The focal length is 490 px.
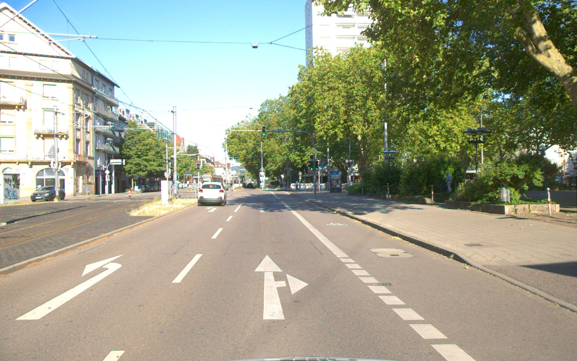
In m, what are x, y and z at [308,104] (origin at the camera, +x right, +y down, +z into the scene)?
(1.73, -8.13, 56.45)

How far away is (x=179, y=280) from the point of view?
7923 millimetres

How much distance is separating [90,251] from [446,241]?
28.5ft

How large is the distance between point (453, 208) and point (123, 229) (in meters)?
15.1

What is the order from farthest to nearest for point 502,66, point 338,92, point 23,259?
point 338,92
point 502,66
point 23,259

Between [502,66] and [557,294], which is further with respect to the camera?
[502,66]

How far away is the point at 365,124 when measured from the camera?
58.8 meters

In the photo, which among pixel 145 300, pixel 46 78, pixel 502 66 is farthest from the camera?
pixel 46 78

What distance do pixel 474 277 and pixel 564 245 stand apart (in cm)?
369

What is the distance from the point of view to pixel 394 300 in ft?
22.0

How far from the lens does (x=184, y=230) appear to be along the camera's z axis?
1635 cm

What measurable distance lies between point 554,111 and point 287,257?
62.2 feet

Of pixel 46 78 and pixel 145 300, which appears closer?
pixel 145 300

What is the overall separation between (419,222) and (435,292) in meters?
10.5

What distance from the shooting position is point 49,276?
8168 mm

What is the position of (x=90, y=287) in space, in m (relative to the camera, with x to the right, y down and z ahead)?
(-3.09, 1.60, 7.40)

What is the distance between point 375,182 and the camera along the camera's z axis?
121 ft

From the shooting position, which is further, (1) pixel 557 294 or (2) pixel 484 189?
(2) pixel 484 189

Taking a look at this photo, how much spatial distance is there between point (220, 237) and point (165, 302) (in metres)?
7.86

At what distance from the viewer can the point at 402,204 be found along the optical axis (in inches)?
1127

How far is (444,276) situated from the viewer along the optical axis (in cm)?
857

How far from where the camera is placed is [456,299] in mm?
6734

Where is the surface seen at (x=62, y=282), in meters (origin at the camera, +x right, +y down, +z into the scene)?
(-3.64, 1.58, 7.65)
